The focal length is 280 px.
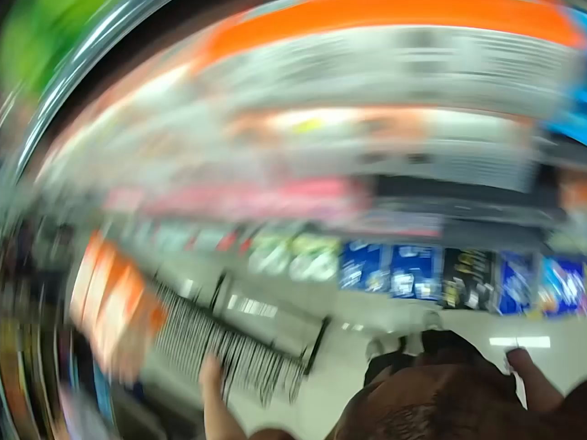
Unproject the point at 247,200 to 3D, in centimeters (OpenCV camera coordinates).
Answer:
(-9.8, -4.0, 58.6)

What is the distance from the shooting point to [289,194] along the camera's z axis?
51.8 centimetres

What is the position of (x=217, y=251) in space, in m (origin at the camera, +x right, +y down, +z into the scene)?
(-0.498, 0.196, 1.762)

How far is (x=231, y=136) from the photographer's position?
0.999 feet

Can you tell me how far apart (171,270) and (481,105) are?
1.953 metres

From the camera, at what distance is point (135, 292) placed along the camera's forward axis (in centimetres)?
76.4

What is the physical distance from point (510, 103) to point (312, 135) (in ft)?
0.618

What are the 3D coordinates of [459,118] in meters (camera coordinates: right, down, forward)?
(0.134, -0.090, 0.194)

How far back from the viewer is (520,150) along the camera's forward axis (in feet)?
0.632

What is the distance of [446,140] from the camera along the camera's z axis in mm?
220

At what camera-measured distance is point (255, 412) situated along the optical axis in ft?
2.656

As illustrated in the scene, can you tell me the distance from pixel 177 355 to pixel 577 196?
1.352m

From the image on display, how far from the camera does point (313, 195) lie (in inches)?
19.91

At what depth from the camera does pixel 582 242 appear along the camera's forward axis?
0.472m

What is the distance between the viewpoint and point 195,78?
212mm
